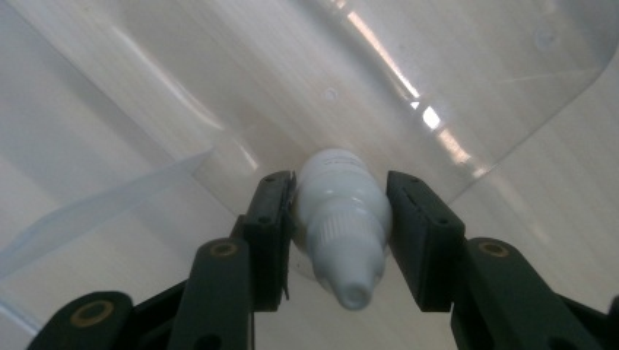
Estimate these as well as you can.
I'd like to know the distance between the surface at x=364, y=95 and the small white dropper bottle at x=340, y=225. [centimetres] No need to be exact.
8 centimetres or so.
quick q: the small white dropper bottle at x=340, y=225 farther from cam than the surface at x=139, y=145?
no
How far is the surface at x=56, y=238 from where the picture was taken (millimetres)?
Looks like 152 millimetres.
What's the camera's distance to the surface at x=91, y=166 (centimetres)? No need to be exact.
14 centimetres from the camera.
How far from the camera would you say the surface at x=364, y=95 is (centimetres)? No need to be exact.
The depth is 14 centimetres.
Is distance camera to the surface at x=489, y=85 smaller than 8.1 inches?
yes
